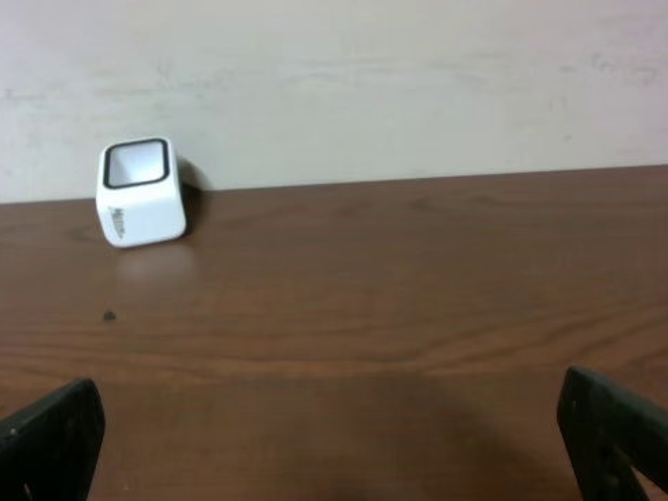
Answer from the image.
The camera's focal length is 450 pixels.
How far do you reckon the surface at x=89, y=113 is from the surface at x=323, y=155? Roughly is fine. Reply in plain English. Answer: About 30 centimetres apart.
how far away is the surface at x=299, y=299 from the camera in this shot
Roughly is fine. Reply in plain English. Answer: Its depth is about 39 centimetres.
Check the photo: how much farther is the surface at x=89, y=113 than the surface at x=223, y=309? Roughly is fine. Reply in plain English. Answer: My estimate is 16 centimetres.
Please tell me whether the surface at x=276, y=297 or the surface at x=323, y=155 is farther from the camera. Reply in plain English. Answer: My answer is the surface at x=323, y=155.
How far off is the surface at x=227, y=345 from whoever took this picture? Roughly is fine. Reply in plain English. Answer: The surface at x=227, y=345 sits about 35 centimetres away.
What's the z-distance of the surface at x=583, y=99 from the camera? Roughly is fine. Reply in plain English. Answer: Roughly 53 centimetres from the viewpoint.
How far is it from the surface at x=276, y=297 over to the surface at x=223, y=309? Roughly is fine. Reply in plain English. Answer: Estimated: 5 centimetres.
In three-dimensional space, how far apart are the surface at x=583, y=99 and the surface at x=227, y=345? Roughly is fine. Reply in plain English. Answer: ~49 centimetres
